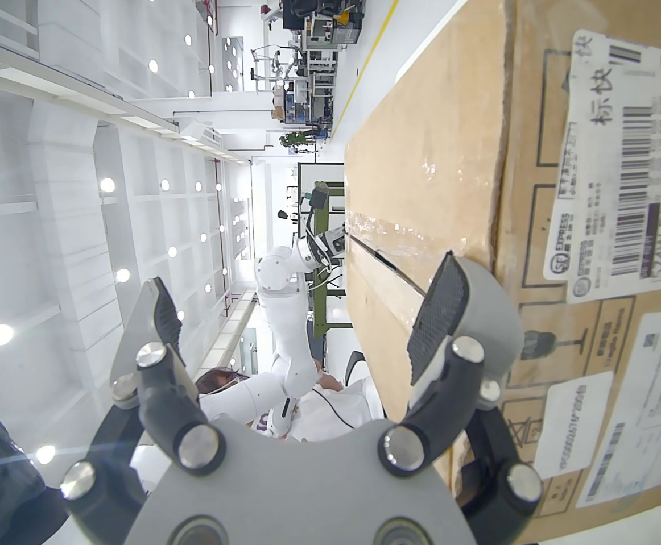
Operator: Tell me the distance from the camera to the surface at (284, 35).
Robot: 5.17 m
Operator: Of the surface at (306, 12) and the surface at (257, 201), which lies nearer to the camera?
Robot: the surface at (306, 12)
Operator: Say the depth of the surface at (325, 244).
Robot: 0.54 m
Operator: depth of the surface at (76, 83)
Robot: 3.04 m
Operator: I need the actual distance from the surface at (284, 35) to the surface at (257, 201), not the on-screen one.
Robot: 3.68 m
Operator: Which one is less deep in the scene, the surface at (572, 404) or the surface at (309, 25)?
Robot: the surface at (572, 404)
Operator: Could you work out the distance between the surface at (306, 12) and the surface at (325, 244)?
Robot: 4.37 m
